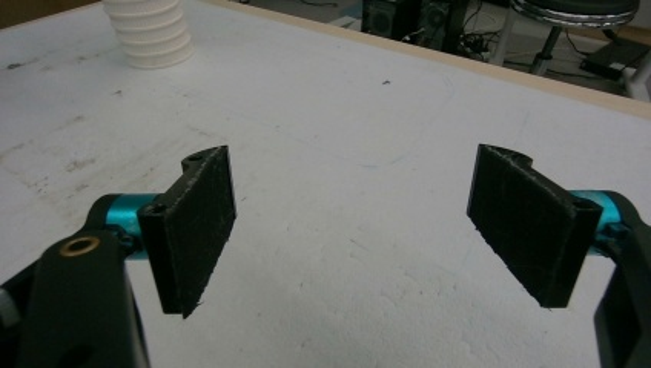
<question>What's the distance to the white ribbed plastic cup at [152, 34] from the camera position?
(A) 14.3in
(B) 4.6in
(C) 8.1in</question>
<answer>(A)</answer>
